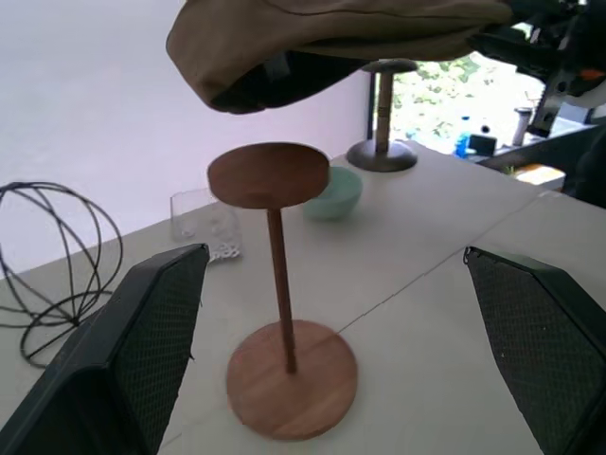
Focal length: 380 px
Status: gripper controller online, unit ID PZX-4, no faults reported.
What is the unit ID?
PZX-4

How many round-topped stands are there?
Two

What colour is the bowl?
Pale teal green

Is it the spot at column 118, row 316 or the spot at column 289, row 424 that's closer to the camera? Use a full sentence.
Of the spot at column 118, row 316 and the spot at column 289, row 424, the shallower in depth is the spot at column 118, row 316.

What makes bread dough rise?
Yeast

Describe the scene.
A round-topped wooden stand is on a light table, with a bowl, a clear plastic container and a coiled black cable nearby. A brown fabric item with a dark underside hangs above it, and a similar stand is further back near a bright window. Two dark gripper fingers show at the lower edges.

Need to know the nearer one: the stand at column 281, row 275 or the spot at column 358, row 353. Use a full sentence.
Of the spot at column 358, row 353 and the stand at column 281, row 275, the one nearer the lens is the stand at column 281, row 275.

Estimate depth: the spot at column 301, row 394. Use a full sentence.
In this image, the depth of the spot at column 301, row 394 is roughly 38.1 centimetres.

